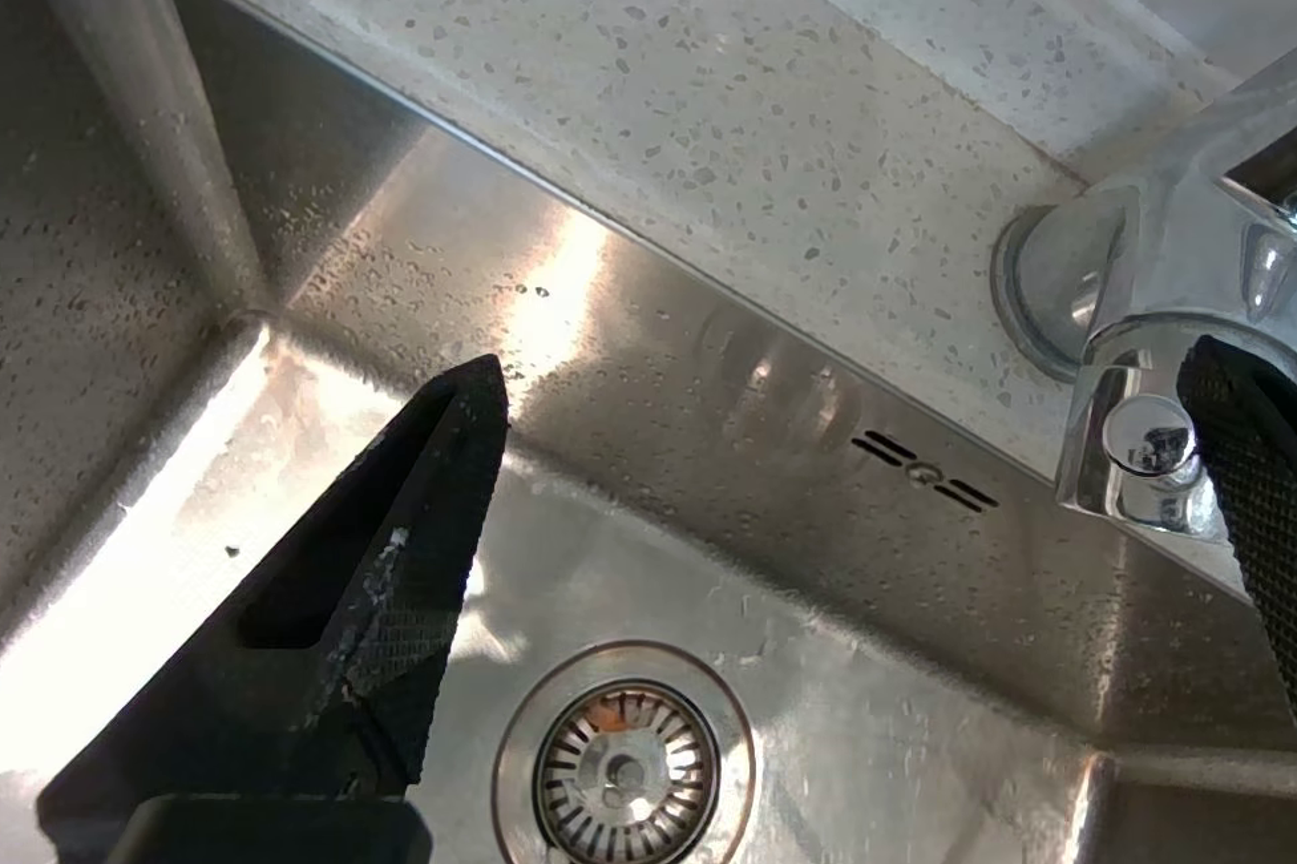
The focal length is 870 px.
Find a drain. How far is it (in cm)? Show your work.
Pixel: (627, 760)
Endpoints: (537, 778), (714, 778)
Size in pixels = 714 − 537 = 177 px
Physical size ≈ 7.3 cm
Distance from the camera = focal length × physical size / size in pixels = 870 × 7.3 / 177 = 35.9 cm
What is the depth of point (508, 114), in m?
0.205
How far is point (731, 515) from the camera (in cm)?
35.0
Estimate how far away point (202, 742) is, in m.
0.066
